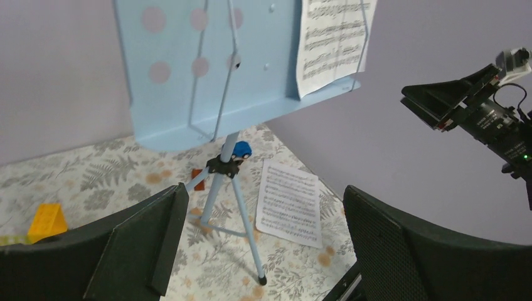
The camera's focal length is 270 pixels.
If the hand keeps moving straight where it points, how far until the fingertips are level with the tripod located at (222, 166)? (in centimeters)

22.8 cm.

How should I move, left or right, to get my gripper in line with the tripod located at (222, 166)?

Left.

